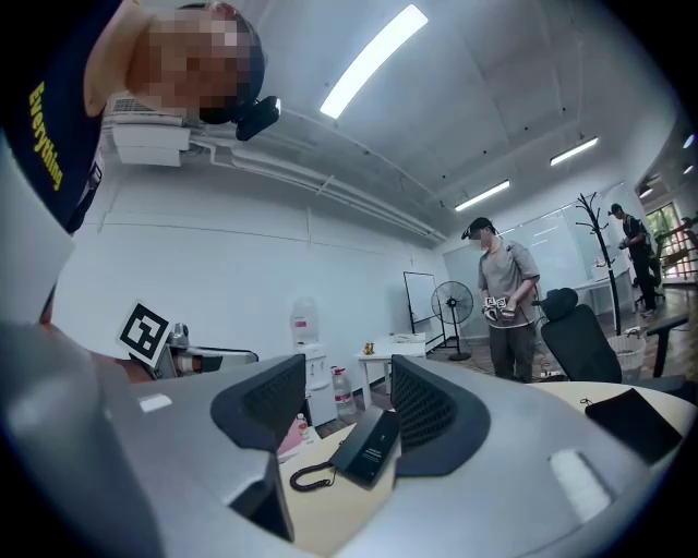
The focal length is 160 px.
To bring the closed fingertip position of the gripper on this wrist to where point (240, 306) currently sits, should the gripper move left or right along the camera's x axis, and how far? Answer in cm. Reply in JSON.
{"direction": "left", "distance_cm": 110.7}

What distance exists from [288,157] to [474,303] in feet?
16.60

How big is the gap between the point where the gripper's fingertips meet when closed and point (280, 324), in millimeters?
1829

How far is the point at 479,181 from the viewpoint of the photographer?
3.03 meters

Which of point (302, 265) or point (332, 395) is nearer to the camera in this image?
point (332, 395)

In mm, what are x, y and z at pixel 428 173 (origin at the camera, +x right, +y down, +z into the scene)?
(1745, -2263, 3061)

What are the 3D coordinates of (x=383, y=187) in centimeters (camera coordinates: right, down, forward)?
(76.1, -194.1, 329.5)

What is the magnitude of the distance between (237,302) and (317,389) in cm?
120.4

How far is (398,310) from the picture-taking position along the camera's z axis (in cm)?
294.1

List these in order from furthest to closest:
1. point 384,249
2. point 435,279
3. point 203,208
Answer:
1. point 435,279
2. point 384,249
3. point 203,208

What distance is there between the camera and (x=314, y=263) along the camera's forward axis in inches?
85.26

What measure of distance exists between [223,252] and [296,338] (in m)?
1.23

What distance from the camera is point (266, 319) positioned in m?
1.63

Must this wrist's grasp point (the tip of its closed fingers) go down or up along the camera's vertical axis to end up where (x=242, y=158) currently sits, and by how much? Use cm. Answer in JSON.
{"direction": "up", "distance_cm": 133.3}

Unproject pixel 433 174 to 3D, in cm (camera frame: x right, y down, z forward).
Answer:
(189.3, -227.4, 308.5)

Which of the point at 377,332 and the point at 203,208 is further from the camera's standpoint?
the point at 377,332

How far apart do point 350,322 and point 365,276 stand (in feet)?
2.63

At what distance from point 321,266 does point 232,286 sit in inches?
43.83

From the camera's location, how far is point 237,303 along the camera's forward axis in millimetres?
1503

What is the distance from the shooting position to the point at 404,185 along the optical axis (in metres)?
3.38

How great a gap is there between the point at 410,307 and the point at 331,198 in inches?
91.10

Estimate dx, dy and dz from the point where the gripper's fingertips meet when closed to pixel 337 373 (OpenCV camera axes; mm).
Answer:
(-114, 1029, 1586)

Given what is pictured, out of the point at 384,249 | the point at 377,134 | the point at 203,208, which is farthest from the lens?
the point at 384,249

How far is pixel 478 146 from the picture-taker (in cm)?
224.5

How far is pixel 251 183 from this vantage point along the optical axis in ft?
6.20

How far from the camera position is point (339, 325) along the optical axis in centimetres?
213.7

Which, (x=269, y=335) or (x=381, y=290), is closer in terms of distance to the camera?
(x=269, y=335)
